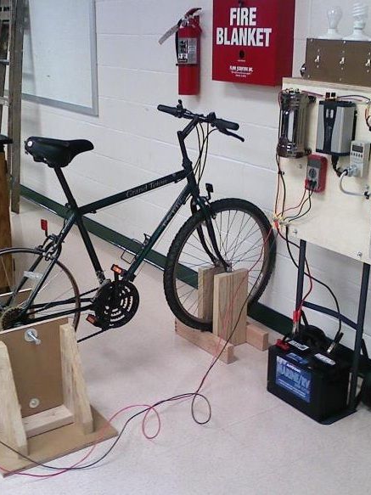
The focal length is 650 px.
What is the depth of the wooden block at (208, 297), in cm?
317.4
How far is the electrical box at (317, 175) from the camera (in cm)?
241.4
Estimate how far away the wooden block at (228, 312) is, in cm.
310.5
